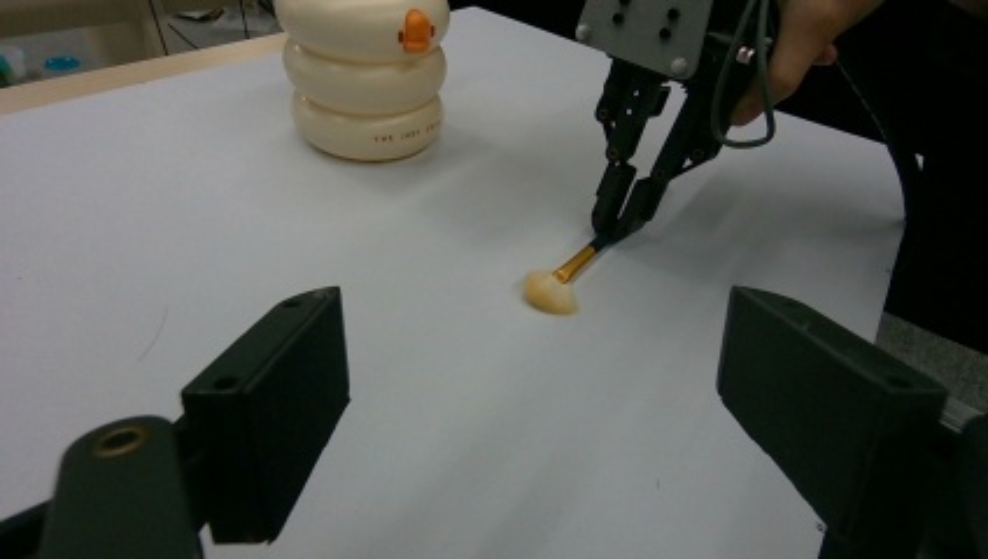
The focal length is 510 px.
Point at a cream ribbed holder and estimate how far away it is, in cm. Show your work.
Pixel: (364, 59)
Endpoints: (290, 80), (443, 80)
Size in pixels = 443 - 290 = 153 px
Physical size: about 9.4 cm
Distance = focal length * physical size / size in pixels = 510 * 9.4 / 153 = 31.3 cm
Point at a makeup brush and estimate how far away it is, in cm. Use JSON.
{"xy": [551, 296], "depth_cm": 25.6}
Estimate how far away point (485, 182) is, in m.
0.337
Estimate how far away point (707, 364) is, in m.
0.243
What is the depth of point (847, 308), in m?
0.283
